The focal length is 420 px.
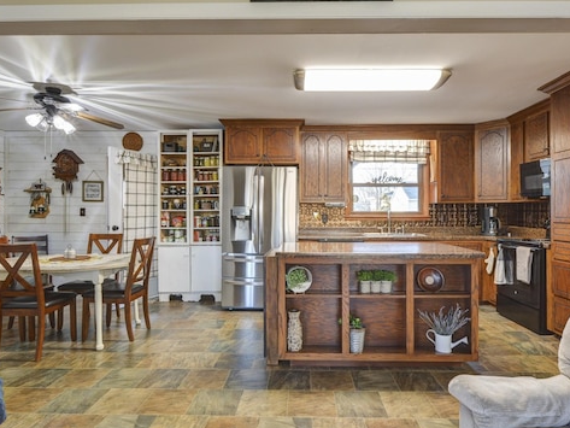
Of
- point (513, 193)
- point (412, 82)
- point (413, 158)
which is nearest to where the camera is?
point (412, 82)

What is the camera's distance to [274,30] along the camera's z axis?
2.23m

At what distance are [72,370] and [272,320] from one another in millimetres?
1569

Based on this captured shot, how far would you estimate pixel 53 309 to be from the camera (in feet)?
12.2

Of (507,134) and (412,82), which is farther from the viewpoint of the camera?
(507,134)

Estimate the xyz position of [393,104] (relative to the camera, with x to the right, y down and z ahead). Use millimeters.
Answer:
(1189, -1199, 4541)

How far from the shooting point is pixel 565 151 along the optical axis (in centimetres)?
356

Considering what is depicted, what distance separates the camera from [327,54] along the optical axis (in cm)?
318

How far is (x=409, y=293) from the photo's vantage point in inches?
121

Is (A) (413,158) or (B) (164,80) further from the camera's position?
(A) (413,158)

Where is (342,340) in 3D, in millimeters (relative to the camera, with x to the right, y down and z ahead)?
(430, 933, 3111)

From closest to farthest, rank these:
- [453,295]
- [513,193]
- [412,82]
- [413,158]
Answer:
1. [453,295]
2. [412,82]
3. [513,193]
4. [413,158]

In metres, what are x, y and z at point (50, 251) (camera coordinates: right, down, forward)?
(-3.36, 0.53, 6.34)

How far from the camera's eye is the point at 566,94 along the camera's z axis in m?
3.55

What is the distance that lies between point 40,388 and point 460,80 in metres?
4.08

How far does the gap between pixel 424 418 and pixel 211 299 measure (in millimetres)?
3939

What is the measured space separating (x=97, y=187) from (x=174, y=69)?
3.34 m

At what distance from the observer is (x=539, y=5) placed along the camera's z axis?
196 centimetres

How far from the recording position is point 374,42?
2936mm

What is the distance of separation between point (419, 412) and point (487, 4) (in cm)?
227

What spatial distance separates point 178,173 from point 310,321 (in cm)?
339

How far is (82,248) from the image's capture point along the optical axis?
6.31m

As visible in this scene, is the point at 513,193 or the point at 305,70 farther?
the point at 513,193
